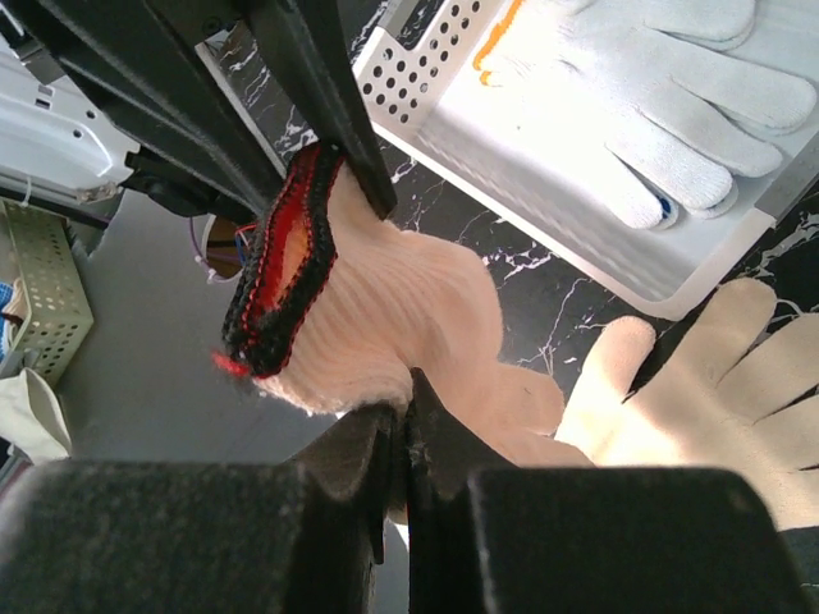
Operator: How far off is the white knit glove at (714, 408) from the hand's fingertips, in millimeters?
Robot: It measures 221 millimeters.
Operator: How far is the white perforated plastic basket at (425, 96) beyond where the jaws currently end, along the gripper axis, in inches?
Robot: Approx. 13.0 inches.
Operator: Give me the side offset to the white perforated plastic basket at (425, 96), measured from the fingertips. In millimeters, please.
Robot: About 14 millimeters to the right, I think.
